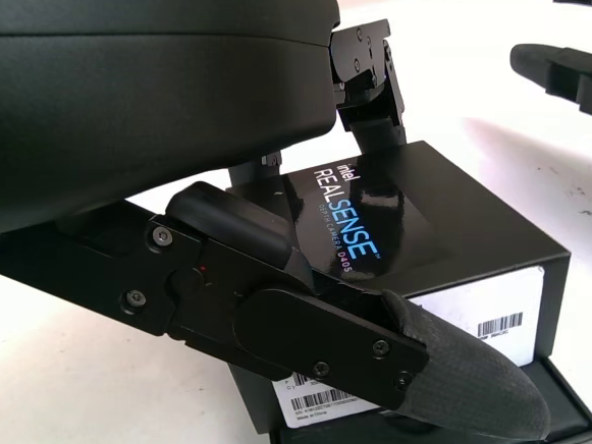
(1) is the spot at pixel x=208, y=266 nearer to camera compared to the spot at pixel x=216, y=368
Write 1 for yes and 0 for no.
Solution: 1
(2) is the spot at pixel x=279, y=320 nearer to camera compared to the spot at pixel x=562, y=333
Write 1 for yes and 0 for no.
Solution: 1
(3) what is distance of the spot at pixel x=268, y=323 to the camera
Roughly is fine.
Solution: Maybe 3 inches.
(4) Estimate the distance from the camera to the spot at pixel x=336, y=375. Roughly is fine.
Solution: That's 3 inches.
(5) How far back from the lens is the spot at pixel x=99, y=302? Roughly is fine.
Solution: Roughly 3 inches from the viewpoint.
